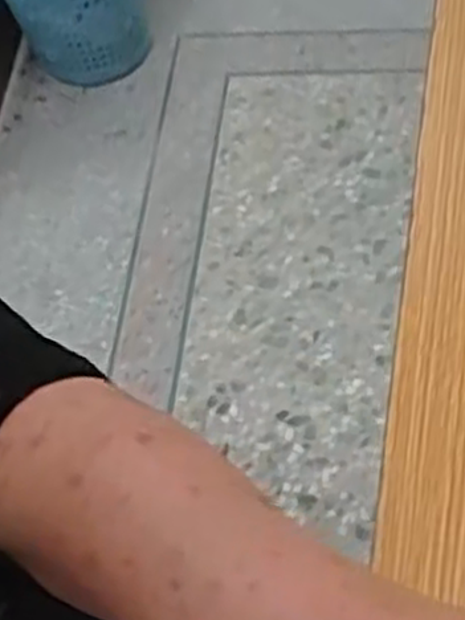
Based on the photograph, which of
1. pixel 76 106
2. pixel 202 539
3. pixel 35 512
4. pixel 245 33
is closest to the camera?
pixel 202 539

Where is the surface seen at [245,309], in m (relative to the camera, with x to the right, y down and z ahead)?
(0.020, 0.000, 1.340)

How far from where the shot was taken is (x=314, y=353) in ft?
4.001

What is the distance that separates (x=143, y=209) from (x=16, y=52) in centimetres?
37.8

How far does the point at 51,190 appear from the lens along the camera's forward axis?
148.4 cm

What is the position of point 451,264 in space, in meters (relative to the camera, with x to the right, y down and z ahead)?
(0.080, -0.017, 0.345)

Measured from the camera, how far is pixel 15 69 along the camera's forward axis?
1.656m

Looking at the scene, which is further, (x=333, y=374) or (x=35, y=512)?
(x=333, y=374)

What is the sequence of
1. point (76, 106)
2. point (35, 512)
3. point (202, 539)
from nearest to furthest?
point (202, 539) → point (35, 512) → point (76, 106)

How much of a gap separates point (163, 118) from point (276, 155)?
196 millimetres

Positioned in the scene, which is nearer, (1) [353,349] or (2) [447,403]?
(2) [447,403]

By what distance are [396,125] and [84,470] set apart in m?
1.355

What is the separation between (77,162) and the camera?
4.986ft

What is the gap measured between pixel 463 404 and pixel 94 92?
1.405 m

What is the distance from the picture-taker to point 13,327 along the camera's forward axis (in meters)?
0.304

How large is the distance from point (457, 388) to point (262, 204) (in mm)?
1132

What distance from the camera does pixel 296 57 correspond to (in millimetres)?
1719

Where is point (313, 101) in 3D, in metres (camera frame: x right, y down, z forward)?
(0.133, -0.335, 1.564)

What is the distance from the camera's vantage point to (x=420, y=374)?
32.7 cm

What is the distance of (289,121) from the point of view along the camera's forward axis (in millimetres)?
1543

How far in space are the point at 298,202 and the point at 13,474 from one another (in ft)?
4.044

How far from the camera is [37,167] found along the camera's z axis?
1504 millimetres

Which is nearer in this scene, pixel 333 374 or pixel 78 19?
pixel 333 374
